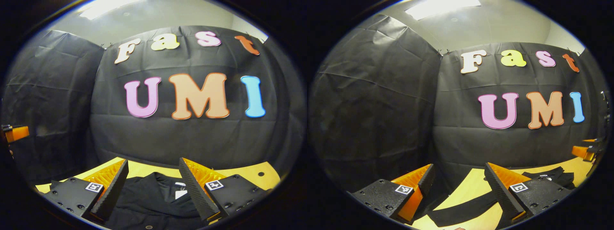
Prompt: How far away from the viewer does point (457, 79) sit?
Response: 92.5 cm

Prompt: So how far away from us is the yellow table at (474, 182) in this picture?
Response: 44.9 cm

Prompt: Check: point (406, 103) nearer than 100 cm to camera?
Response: Yes

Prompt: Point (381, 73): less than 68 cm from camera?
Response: Yes

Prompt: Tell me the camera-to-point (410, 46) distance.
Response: 53.1 cm

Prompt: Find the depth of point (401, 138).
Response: 49.8 cm

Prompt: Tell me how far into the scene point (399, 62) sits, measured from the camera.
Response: 47.0 cm

